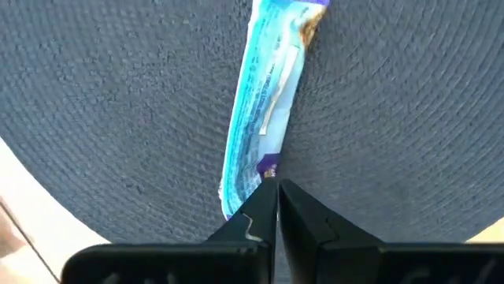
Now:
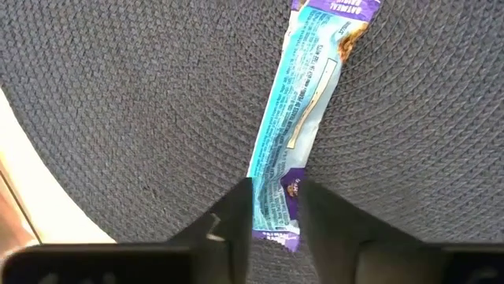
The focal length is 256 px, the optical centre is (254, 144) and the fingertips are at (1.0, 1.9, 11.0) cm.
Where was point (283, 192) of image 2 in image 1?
[259, 178]
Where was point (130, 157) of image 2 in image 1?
[111, 156]
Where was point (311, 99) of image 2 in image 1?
[277, 86]
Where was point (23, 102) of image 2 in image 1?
out of view
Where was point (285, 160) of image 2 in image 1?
[258, 147]
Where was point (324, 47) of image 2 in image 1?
[284, 34]
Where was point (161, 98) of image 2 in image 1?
[135, 96]
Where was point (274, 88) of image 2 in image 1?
[241, 78]
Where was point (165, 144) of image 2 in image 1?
[144, 141]
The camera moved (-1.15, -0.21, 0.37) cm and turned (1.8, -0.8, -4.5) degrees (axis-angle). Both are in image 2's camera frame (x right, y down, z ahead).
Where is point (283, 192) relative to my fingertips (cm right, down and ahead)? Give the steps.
In image 1: (259, 178)
Lens distortion: small
Without the rotation = (259, 178) rotated by (-1.8, 0.8, 4.5) degrees = (260, 187)
Disparity in x = 260 - 283 = -23 px
Pixels from centre = 260 - 254 = 6 px
Depth = (focal length * move right - pixels from centre * move ahead) / disparity = (256 * (-1.15) - 6 * 0.37) / (-23) = (-294.4 - 2.22) / (-23) = -296.62 / (-23) = 12.9 cm
Right of the camera = (x - centre x) * depth / focal length = (283 - 254) * 12.9 / 256 = 1.5 cm
Down from the camera = (y - centre y) * depth / focal length = (192 - 144) * 12.9 / 256 = 2.4 cm
From the fingertips = (right, down, depth) - fingertips = (1.5, 2.4, 12.9) - (1.0, 1.9, 11.0) = (0.5, 0.5, 1.9) cm
Between the fingers? no
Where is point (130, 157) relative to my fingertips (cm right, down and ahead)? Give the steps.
In image 1: (111, 156)
Lens distortion: small
Without the rotation = (111, 156) rotated by (-1.8, 0.8, 4.5) degrees = (115, 153)
Disparity in x = 115 - 130 = -15 px
Pixels from centre = 115 - 254 = -139 px
Depth = (focal length * move right - pixels from centre * move ahead) / disparity = (256 * (-1.15) - (-139) * 0.37) / (-15) = (-294.4 - (-51.43)) / (-15) = -242.97 / (-15) = 16.2 cm
Right of the camera = (x - centre x) * depth / focal length = (130 - 254) * 16.2 / 256 = -7.8 cm
Down from the camera = (y - centre y) * depth / focal length = (157 - 144) * 16.2 / 256 = 0.8 cm
From the fingertips = (right, down, depth) - fingertips = (-7.8, 0.8, 16.2) - (1.0, 1.9, 11.0) = (-8.8, -1.1, 5.2) cm
Between the fingers? no
